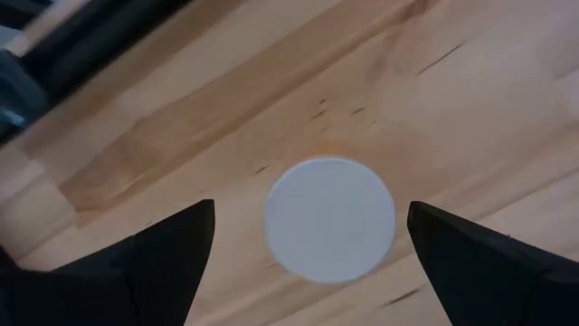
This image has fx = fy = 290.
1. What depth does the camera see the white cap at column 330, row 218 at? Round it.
Close to 0.10 m.
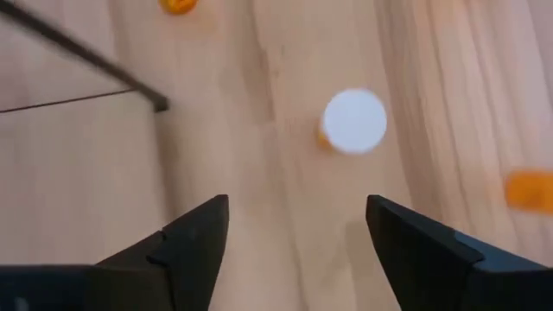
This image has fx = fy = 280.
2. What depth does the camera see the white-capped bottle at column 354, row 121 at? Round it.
Close to 0.19 m.
